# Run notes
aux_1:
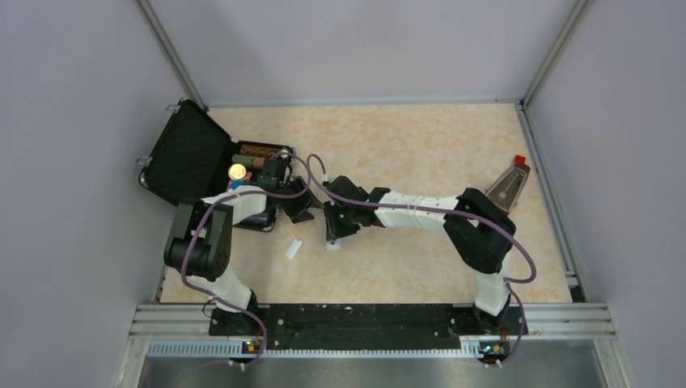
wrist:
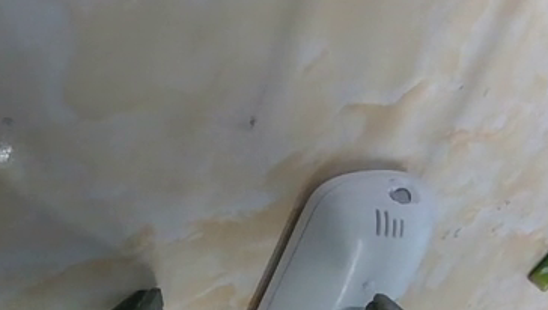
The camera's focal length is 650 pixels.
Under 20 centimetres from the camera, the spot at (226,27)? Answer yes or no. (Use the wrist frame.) Yes
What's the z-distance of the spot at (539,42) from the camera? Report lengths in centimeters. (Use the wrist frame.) 19.6 centimetres
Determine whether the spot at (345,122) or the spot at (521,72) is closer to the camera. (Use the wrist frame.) The spot at (345,122)
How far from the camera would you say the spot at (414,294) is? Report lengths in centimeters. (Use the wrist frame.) 24.0 centimetres
